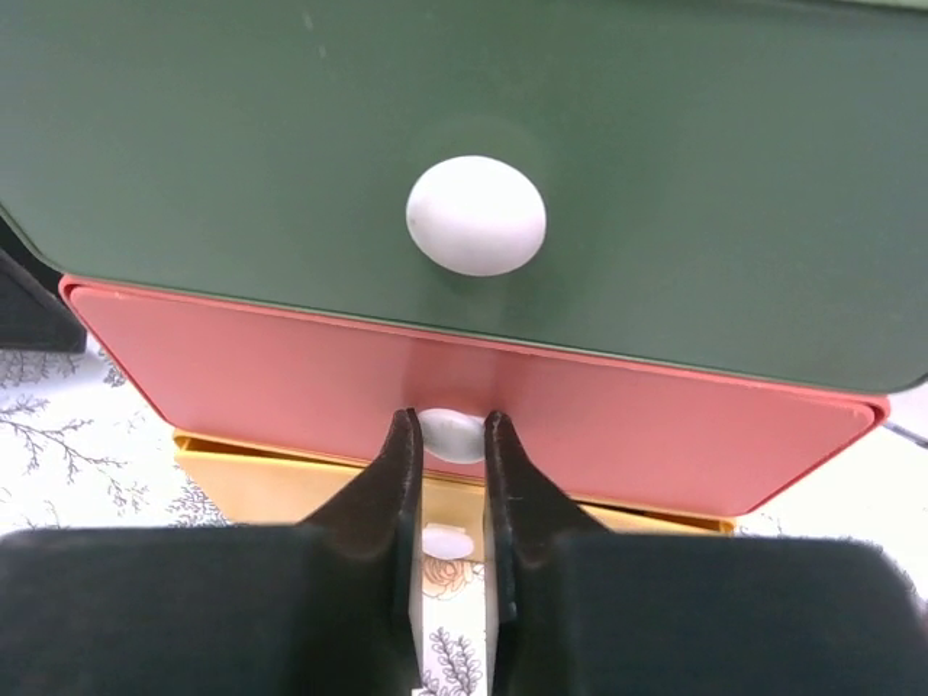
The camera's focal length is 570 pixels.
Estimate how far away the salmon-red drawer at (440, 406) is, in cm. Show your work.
Actual size: about 17.9 cm
Edges: (113, 357), (820, 463)
Apparent size = sqrt((820 - 113)^2 + (463 - 357)^2) = 715 px
Depth = focal length * actual size / apparent size = 570 * 17.9 / 715 = 14.3 cm
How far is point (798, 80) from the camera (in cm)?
7.1
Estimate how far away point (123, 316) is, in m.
0.129
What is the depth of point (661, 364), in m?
0.117
